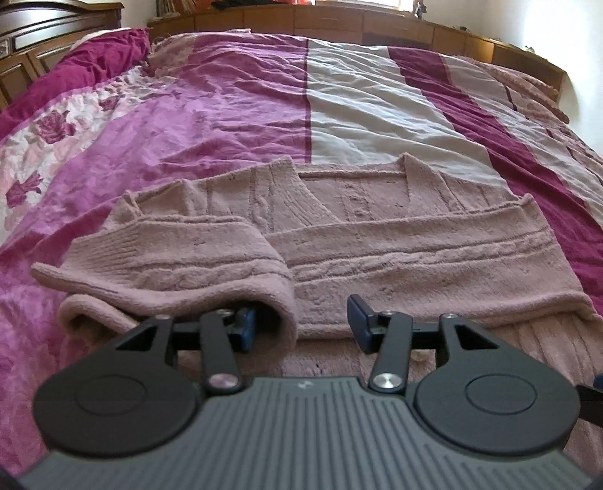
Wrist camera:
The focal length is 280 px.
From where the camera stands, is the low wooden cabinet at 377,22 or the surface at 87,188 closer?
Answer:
the surface at 87,188
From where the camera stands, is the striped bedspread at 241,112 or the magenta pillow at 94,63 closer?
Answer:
the striped bedspread
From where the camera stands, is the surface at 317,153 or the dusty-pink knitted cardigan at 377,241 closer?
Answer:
the dusty-pink knitted cardigan at 377,241
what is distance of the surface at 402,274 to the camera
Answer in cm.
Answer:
19.7 cm
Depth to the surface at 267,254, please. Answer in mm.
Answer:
185 mm
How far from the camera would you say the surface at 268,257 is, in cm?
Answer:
18.5 cm
